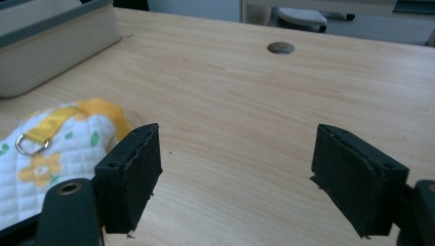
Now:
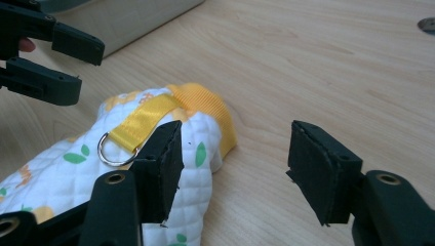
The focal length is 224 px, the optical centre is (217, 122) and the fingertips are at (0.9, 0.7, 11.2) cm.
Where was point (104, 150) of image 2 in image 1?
[21, 145]
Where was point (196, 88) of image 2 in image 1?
[98, 101]
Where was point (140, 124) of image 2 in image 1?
[50, 125]
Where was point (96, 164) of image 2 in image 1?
[15, 154]
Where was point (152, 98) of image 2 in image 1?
[60, 109]
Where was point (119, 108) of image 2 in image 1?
[33, 118]
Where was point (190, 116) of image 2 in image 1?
[88, 117]
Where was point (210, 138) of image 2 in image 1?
[103, 129]
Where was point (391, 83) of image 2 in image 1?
[245, 85]
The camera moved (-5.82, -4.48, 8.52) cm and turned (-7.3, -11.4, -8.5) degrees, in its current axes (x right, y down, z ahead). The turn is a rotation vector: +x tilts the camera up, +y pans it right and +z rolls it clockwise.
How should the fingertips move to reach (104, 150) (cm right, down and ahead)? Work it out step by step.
Same point in image 1: (21, 145)
Lens distortion: small
Corrected for the turn = (21, 145) rotated by (7.3, 11.4, 8.5) degrees = (89, 93)
Shift in y = 93 - 150 = -57 px
Pixels from centre = 93 - 122 = -29 px
Depth = (focal length * move down - pixels from centre * move ahead) / shift = (224 * (-4.48) - (-29) * 8.52) / (-57) = (-1003.52 - (-247.08)) / (-57) = -756.44 / (-57) = 13.3 cm
Right of the camera = (x - centre x) * depth / focal length = (104 - 217) * 13.3 / 224 = -6.7 cm
Down from the camera = (y - centre y) * depth / focal length = (150 - 122) * 13.3 / 224 = 1.7 cm
From the fingertips = (right, down, depth) - fingertips = (-6.7, 1.7, 13.3) - (0.9, 0.7, 11.2) = (-7.6, 1.0, 2.1) cm
If I closed now, would that point be between the fingertips? no
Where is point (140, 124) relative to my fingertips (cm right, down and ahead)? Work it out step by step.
Same point in image 1: (50, 125)
Lens distortion: small
Corrected for the turn = (50, 125) rotated by (7.3, 11.4, 8.5) degrees = (113, 78)
Shift in y = 78 - 124 = -46 px
Pixels from centre = 78 - 122 = -44 px
Depth = (focal length * move down - pixels from centre * move ahead) / shift = (224 * (-4.48) - (-44) * 8.52) / (-46) = (-1003.52 - (-374.88)) / (-46) = -628.64 / (-46) = 13.7 cm
Right of the camera = (x - centre x) * depth / focal length = (140 - 217) * 13.7 / 224 = -4.7 cm
Down from the camera = (y - centre y) * depth / focal length = (124 - 122) * 13.7 / 224 = 0.1 cm
From the fingertips = (right, down, depth) - fingertips = (-4.7, 0.1, 13.7) - (0.9, 0.7, 11.2) = (-5.6, -0.6, 2.5) cm
If I closed now, would that point be between the fingertips? no
